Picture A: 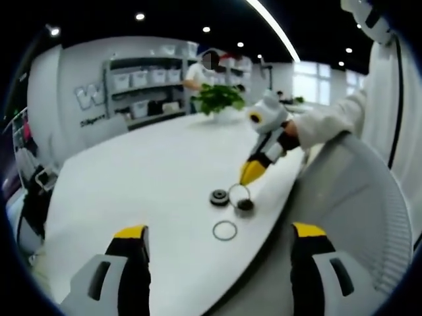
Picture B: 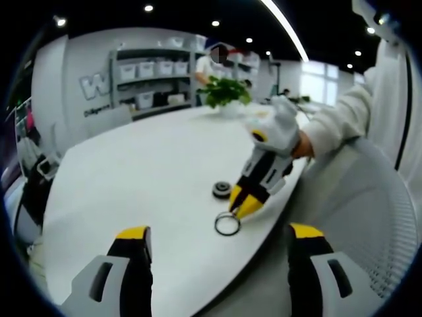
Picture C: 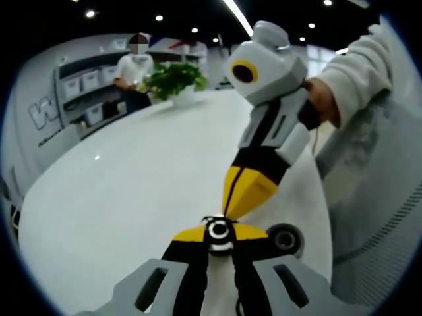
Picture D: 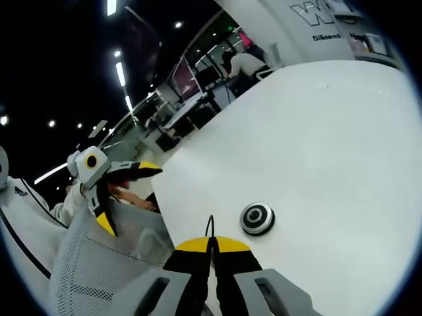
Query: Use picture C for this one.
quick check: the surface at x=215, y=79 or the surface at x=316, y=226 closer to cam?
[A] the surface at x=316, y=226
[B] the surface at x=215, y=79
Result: A
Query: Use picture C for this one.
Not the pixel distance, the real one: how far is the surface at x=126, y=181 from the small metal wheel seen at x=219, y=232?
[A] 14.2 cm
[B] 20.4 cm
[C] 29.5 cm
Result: B
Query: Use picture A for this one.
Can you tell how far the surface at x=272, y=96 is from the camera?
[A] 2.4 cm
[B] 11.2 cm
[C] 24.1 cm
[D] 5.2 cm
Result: C
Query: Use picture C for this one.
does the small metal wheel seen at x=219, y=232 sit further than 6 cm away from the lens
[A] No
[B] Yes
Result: B
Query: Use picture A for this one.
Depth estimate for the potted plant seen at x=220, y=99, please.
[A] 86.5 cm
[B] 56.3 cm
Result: A
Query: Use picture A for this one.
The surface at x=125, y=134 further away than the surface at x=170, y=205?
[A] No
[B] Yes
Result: B
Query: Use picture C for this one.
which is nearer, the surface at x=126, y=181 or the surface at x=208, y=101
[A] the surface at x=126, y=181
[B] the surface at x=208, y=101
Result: A
